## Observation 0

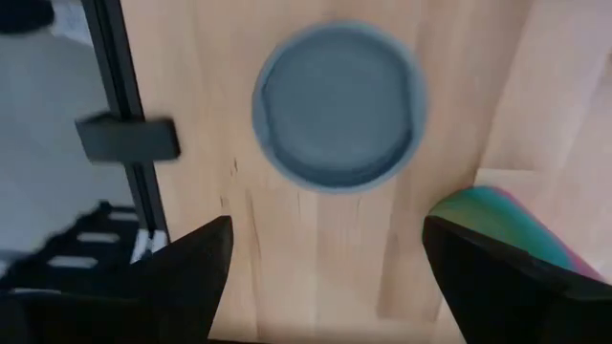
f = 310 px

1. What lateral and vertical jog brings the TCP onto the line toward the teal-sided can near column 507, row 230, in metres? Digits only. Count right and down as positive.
0.08, 0.02
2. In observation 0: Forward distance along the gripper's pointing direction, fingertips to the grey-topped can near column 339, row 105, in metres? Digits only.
0.07
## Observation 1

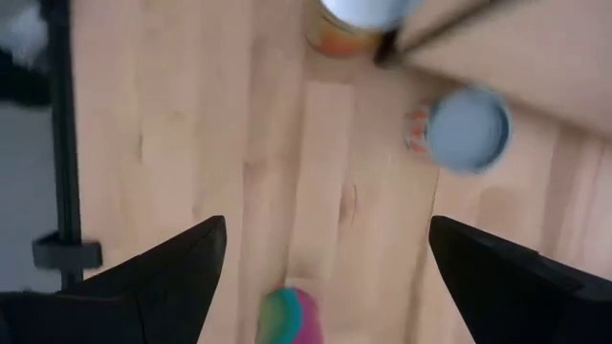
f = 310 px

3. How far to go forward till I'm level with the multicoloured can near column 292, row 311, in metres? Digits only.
0.12
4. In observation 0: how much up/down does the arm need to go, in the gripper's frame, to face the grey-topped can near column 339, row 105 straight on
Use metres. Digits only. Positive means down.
-0.03
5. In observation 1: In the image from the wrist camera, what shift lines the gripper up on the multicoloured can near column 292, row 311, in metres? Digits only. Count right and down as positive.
-0.02, 0.15
